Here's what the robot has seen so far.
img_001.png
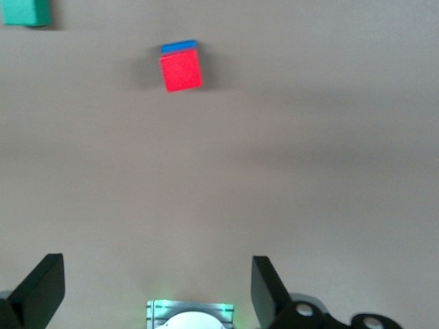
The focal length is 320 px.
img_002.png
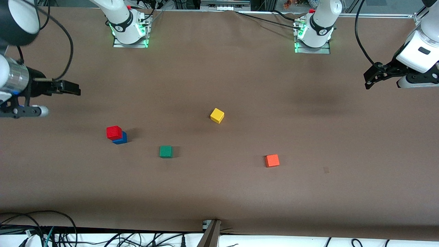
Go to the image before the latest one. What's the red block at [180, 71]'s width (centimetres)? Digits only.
4.9
